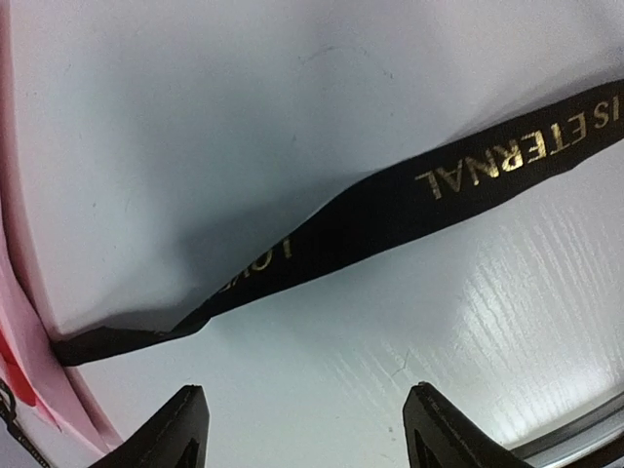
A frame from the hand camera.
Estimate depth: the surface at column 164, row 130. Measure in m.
0.127 metres.
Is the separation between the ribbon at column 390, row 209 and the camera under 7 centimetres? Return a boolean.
False
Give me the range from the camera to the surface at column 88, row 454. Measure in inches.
11.1 inches.
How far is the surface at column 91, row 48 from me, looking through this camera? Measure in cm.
12.7 centimetres.
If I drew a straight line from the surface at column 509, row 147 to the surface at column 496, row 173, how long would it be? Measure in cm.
0.9 centimetres.
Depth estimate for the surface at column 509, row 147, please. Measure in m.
0.091 metres.
